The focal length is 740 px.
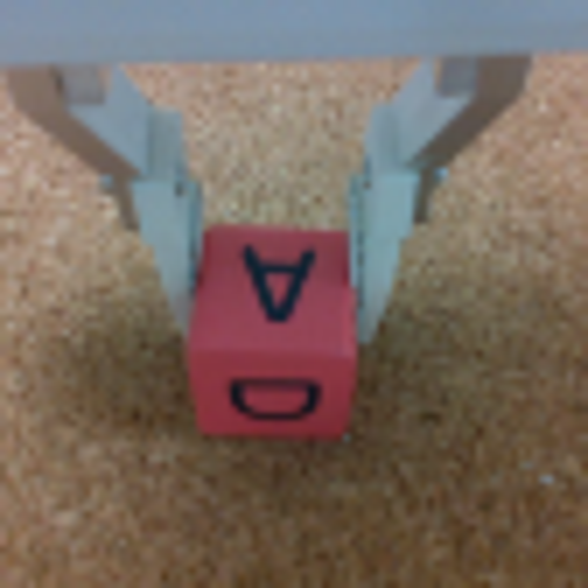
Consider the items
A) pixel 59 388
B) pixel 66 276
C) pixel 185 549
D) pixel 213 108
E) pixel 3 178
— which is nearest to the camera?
pixel 185 549

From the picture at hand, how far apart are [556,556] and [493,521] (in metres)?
0.014

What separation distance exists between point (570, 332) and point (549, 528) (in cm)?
5.5

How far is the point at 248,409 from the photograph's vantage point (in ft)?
0.567

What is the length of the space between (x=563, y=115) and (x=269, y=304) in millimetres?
145

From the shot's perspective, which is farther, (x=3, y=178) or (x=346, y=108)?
(x=346, y=108)

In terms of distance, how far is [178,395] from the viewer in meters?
0.182

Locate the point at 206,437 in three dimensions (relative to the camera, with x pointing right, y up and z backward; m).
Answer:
(-0.022, -0.034, -0.175)

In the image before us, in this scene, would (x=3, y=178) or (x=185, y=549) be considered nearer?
(x=185, y=549)

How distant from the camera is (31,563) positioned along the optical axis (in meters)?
0.156

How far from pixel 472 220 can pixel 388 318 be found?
0.151ft

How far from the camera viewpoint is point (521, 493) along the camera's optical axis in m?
0.167

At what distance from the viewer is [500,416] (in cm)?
17.9

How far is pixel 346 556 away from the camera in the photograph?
0.517 ft

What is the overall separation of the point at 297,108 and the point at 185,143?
41 millimetres

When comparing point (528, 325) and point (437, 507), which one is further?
point (528, 325)

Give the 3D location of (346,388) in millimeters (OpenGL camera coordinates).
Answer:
(10, -21, -165)

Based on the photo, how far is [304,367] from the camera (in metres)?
0.159

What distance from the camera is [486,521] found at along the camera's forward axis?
163mm

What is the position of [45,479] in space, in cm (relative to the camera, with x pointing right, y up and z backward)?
(-5.8, -4.2, -16.8)

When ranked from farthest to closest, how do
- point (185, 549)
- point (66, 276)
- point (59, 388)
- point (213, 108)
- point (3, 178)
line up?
point (213, 108)
point (3, 178)
point (66, 276)
point (59, 388)
point (185, 549)

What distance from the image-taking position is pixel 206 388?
0.167 metres
